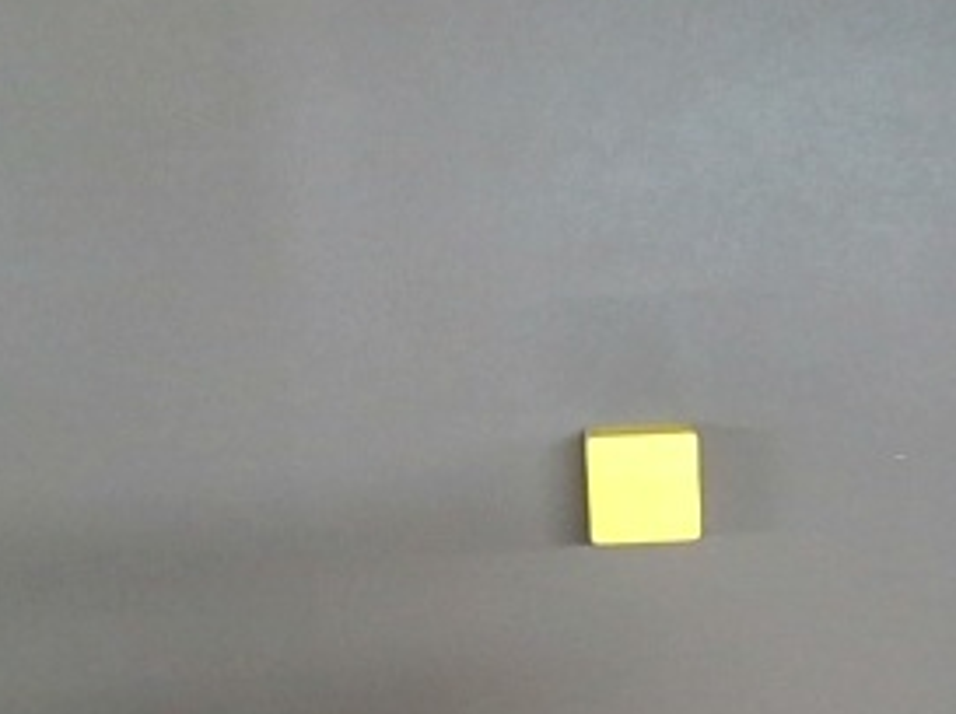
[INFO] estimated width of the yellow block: 0.056 metres
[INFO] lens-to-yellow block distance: 0.622 metres
